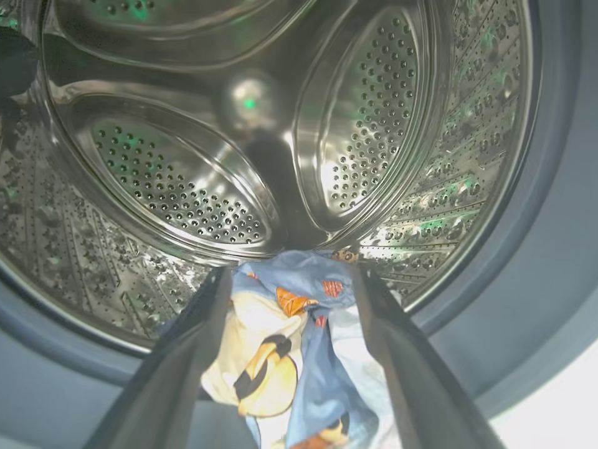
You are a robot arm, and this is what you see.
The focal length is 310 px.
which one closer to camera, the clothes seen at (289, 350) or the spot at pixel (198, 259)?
clothes seen at (289, 350)

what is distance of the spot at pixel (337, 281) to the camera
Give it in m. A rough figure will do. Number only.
0.26

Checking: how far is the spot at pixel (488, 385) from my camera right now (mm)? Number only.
156

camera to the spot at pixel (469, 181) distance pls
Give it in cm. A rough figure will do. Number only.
36

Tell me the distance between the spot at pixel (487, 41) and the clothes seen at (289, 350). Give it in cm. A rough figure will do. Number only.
37

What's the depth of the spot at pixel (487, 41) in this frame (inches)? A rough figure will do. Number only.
12

